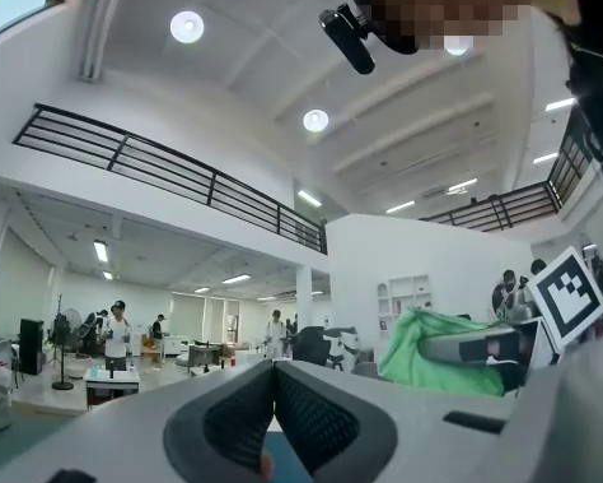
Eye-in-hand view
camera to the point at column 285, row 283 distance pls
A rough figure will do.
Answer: approx. 604 centimetres
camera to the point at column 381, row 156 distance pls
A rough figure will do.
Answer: approx. 566 centimetres
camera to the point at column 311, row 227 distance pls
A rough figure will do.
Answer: approx. 508 centimetres
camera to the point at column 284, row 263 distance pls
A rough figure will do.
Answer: approx. 364 centimetres
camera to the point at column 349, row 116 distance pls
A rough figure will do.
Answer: approx. 450 centimetres
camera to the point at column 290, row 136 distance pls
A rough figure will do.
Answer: approx. 491 centimetres
